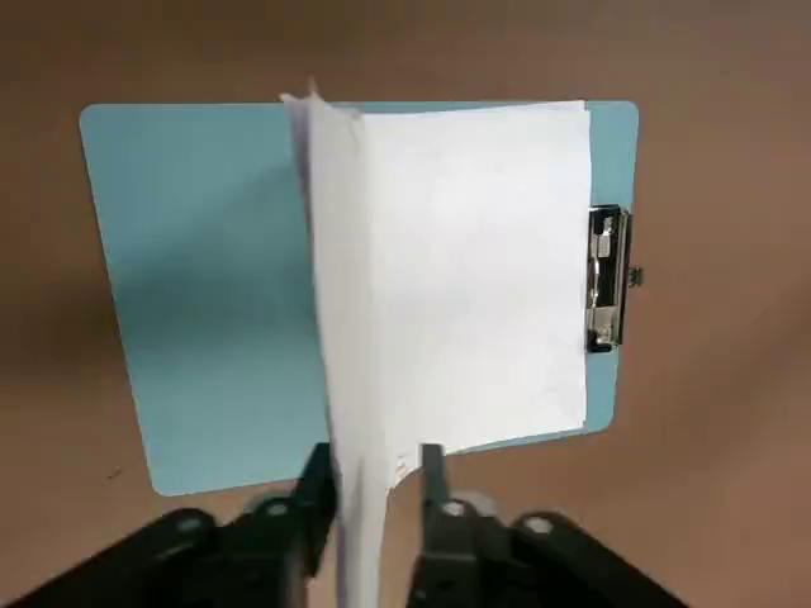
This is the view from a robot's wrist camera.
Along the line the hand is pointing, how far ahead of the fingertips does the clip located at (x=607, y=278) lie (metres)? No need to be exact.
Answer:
Around 0.18 metres forward.
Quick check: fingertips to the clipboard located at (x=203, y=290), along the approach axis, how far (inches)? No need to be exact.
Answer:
Around 5 inches forward.
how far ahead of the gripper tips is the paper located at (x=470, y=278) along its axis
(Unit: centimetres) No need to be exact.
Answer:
It's 16 centimetres.
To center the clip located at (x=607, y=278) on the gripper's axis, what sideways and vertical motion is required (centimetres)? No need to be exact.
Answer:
To line the gripper up with the clip located at (x=607, y=278) in its own frame, it should move 14 centimetres to the right and 5 centimetres up.
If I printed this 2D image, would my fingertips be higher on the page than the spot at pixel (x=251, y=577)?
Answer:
Yes.
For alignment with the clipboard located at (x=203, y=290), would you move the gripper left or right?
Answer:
My answer: left.
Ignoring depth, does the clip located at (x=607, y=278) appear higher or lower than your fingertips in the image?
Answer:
In the image, the clip located at (x=607, y=278) appears higher than the fingertips.
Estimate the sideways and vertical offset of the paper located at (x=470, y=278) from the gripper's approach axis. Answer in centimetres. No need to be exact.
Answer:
Move 4 centimetres to the right and 5 centimetres up.
